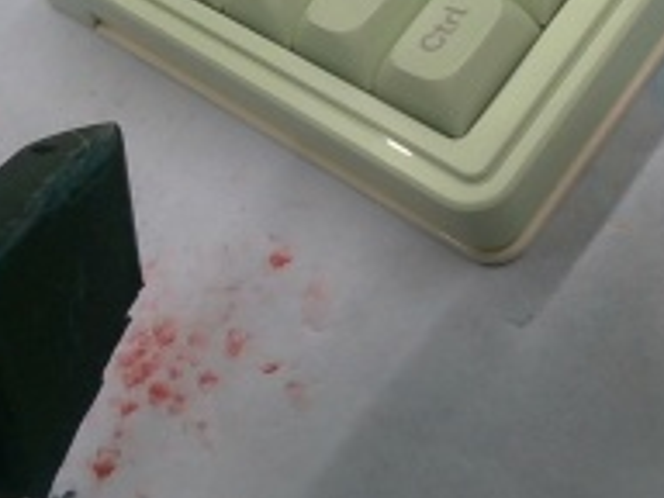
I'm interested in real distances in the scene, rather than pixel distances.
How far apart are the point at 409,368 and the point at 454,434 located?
1.3 centimetres

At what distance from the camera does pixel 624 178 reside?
12.4cm

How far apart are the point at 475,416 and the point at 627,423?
0.02 meters

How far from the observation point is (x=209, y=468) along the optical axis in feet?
0.44

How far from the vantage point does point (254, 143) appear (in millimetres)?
159

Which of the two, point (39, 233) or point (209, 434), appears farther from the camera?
point (209, 434)

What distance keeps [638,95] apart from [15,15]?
0.17 metres

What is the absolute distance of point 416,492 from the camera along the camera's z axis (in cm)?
12.0

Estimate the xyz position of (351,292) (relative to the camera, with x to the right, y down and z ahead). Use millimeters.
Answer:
(4, 8, 137)

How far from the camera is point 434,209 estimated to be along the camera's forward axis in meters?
0.12

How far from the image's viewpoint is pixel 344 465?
0.13 m

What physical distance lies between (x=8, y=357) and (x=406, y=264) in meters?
0.07

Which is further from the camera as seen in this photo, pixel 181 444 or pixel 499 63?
pixel 181 444

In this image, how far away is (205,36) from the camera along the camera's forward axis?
141 mm

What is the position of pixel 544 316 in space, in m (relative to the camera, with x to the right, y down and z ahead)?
(0.035, 0.011, 0.122)

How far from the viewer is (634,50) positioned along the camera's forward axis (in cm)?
11.9

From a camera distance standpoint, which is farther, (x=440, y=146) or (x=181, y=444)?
(x=181, y=444)

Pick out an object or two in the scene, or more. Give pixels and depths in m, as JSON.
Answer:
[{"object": "Ctrl key", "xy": [451, 53], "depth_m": 0.112}]
